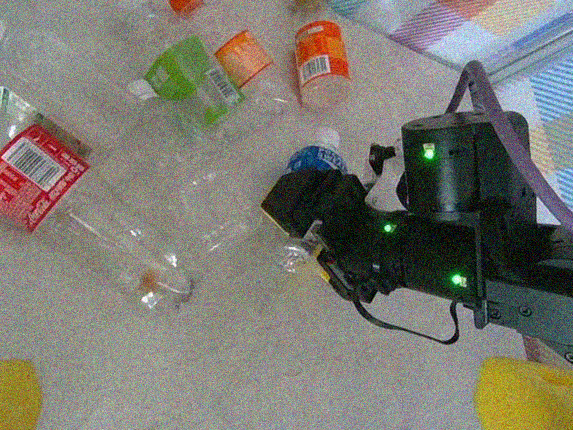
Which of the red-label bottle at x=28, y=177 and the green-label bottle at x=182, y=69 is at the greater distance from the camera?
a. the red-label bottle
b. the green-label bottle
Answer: b
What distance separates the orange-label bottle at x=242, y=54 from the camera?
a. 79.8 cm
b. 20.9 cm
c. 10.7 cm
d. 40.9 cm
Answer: d
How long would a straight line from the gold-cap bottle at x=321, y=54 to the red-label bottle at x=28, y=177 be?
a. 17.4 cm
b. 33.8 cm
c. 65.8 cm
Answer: b
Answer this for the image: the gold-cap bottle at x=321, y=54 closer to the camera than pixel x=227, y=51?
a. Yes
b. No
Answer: b
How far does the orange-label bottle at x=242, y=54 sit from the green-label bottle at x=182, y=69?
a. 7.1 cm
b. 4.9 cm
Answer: a
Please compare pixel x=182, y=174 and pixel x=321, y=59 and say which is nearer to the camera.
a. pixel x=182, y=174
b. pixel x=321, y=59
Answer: a
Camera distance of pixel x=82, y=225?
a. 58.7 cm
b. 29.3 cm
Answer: b
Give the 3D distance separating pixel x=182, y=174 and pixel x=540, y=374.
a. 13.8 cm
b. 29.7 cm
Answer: b
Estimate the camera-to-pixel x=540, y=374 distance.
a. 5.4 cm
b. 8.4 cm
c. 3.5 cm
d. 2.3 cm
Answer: b
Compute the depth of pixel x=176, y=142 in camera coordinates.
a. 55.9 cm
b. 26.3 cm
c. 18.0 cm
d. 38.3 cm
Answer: d
